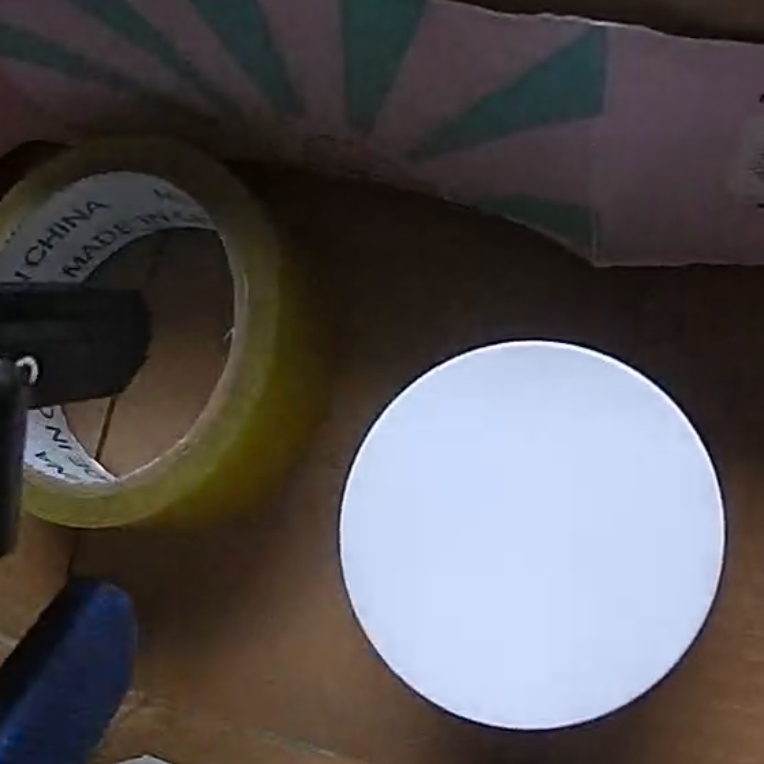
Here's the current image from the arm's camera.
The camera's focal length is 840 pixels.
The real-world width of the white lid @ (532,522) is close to 66 millimeters.
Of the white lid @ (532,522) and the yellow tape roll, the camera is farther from the yellow tape roll.
